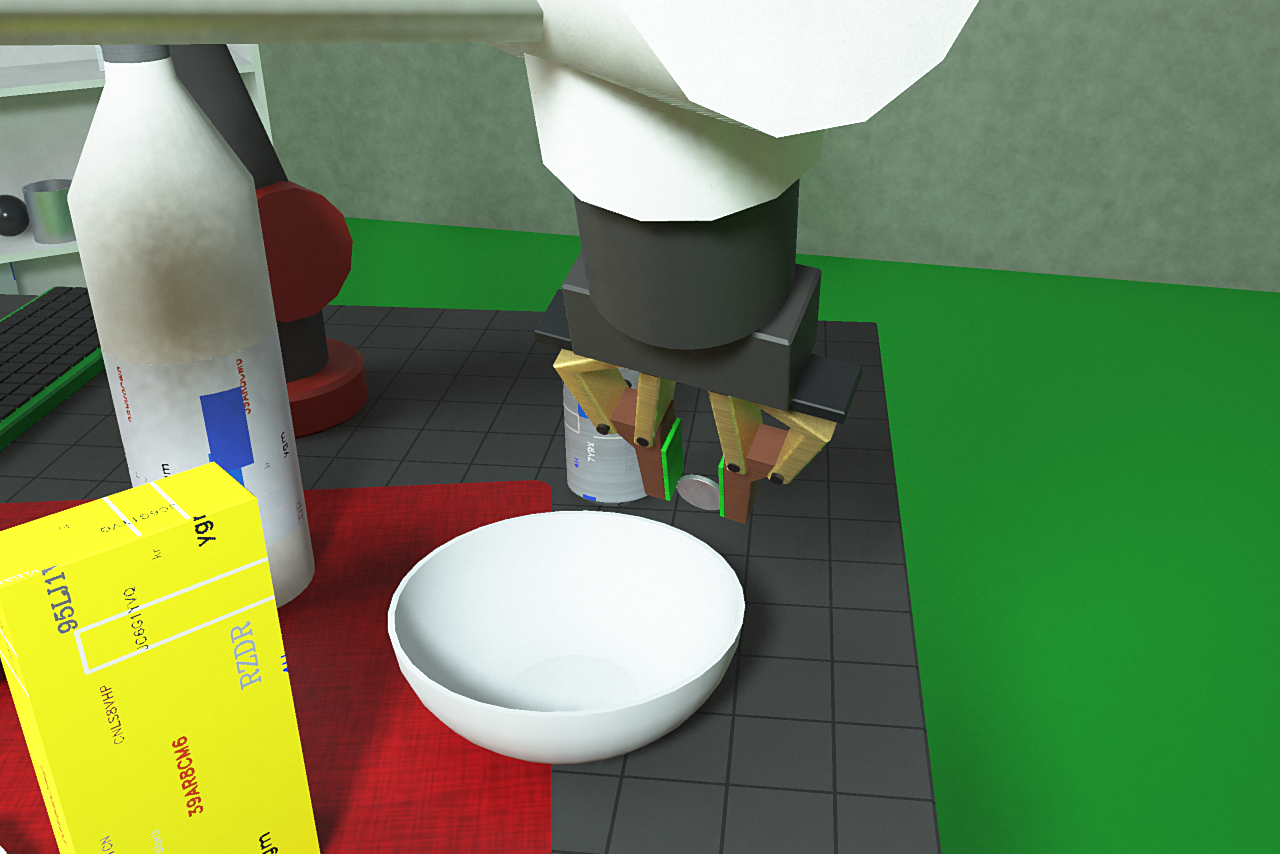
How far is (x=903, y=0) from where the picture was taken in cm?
23.5

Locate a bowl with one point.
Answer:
[567, 633]

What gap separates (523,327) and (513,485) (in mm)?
282

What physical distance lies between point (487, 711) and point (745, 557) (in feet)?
0.829

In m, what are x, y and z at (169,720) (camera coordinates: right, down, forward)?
(-0.171, 0.107, 0.447)

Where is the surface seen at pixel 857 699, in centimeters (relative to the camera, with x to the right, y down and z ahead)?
(10.8, 13.6, 61.0)

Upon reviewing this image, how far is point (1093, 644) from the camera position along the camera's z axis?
2.158m

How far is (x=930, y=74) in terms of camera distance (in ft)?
12.233

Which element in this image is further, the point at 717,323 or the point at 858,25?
the point at 717,323

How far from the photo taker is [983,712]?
200.0cm

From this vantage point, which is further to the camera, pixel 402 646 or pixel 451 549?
pixel 451 549

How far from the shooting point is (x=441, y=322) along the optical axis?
1076 millimetres

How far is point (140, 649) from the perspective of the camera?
429mm

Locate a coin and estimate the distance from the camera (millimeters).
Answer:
[699, 491], 450 millimeters

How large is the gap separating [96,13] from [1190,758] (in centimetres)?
202.0

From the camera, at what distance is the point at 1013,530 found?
8.215 ft

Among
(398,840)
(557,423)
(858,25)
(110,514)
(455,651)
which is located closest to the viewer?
(858,25)

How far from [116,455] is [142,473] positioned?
9.46 inches

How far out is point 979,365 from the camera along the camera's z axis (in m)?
3.251
